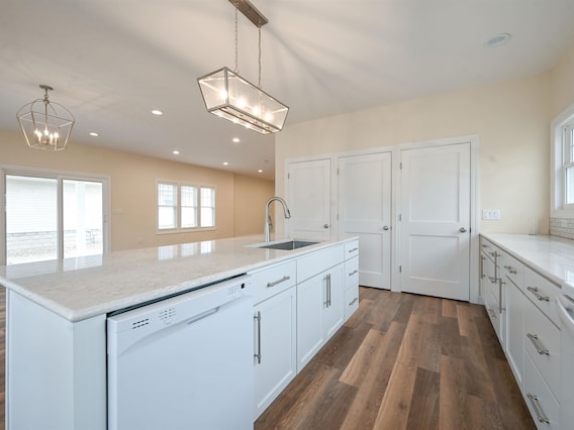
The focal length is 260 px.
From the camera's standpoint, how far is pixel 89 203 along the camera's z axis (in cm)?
575

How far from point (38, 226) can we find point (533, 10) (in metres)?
7.45

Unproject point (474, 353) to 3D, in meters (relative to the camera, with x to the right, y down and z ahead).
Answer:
(1.46, 1.08, 2.00)

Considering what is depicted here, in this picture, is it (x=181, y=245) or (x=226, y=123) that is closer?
(x=181, y=245)

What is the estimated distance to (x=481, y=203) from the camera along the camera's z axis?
3.03 m

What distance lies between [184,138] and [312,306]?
459 centimetres

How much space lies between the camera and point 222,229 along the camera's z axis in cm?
897

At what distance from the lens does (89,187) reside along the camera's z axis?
575 centimetres

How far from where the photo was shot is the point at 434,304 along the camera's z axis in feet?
10.1

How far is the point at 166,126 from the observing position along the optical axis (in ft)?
14.8

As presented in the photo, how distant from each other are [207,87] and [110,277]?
1.34m

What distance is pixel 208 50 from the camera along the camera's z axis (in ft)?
7.82

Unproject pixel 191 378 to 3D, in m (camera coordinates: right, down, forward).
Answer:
(-0.35, 0.60, 0.95)

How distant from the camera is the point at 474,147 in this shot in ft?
10.0

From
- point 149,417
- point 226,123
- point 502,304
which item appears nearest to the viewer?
point 149,417

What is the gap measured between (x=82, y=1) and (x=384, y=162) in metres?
3.40

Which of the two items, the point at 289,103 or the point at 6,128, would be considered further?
the point at 6,128

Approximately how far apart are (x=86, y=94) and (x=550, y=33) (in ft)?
15.7

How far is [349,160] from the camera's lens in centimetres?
390

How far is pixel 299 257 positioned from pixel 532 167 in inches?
116

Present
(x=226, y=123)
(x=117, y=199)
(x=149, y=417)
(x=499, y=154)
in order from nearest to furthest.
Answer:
1. (x=149, y=417)
2. (x=499, y=154)
3. (x=226, y=123)
4. (x=117, y=199)

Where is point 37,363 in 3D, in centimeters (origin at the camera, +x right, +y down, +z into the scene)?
(-83, 50, 87)

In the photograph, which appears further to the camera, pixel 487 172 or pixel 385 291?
pixel 385 291
